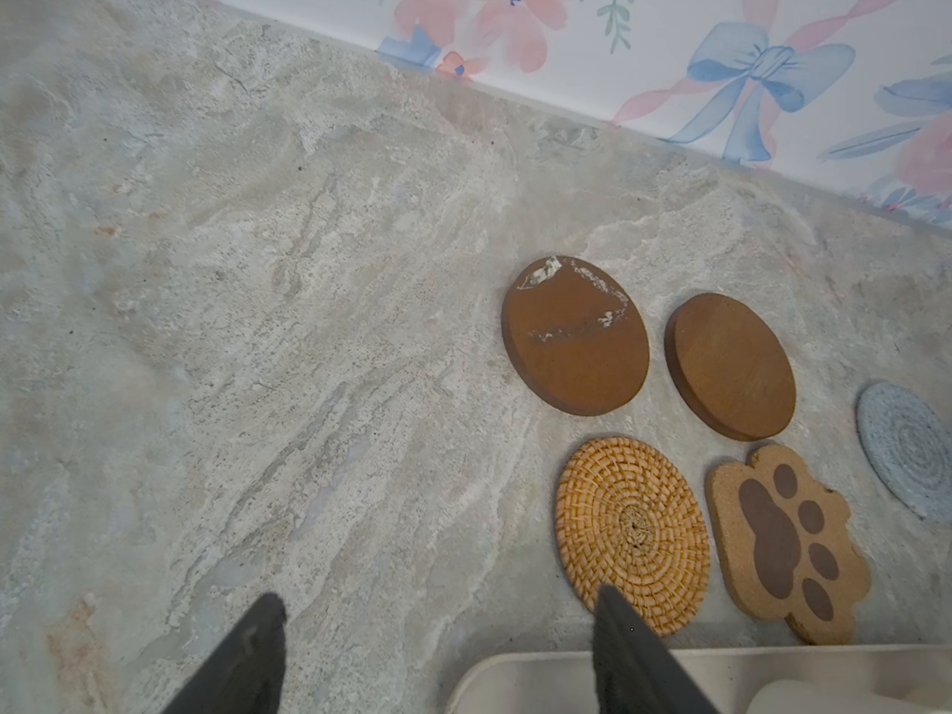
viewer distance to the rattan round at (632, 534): 285 millimeters
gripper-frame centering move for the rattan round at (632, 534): 124 millimeters to the right / 134 millimeters down
